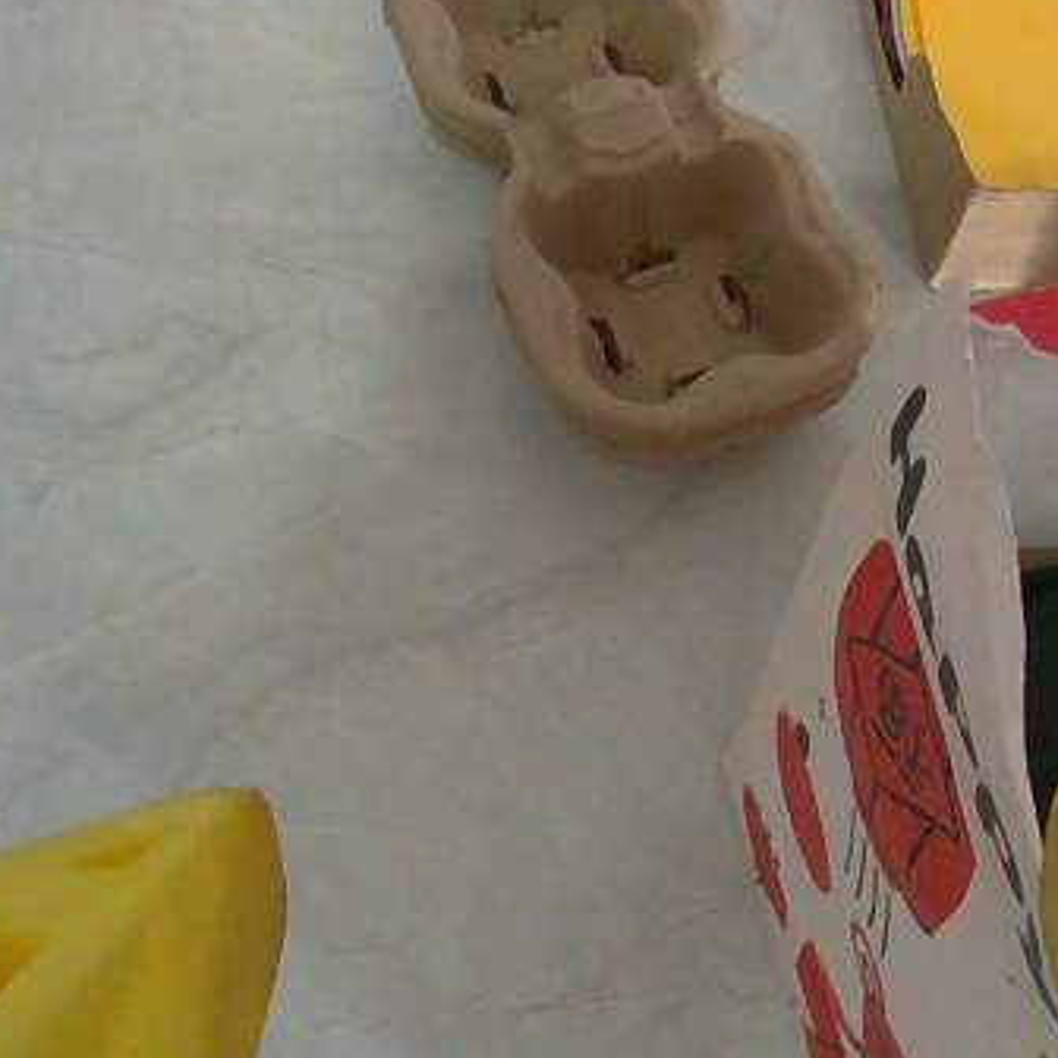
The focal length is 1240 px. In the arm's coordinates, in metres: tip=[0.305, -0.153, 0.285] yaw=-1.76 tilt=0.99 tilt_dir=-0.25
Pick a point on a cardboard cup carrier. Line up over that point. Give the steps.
Cardboard cup carrier: at (621, 165)
Spot straight below the gripper: (560, 1037)
Gap right in the picture ≈ 0.010 m
Gap up in the picture ≈ 0.236 m
Picture right, in the arm's axes = (cos(yaw), sin(yaw)) = (cos(-1.76), sin(-1.76)) = (-0.188, -0.982)
Picture up, in the arm's axes = (-sin(yaw), cos(yaw)) = (0.982, -0.188)
Move = gap right × picture right + gap up × picture up = 0.010 × (-0.188, -0.982) + 0.236 × (0.982, -0.188) = (0.230, -0.054) m
Goal = tip + move = (0.305, -0.153) + (0.230, -0.054) = (0.535, -0.207) m
Length of the move = √(0.230² + (-0.054)²) = 0.236 m
Lined up to begin with (within 0.02 m)? 0.236 ≥ 0.02, so no
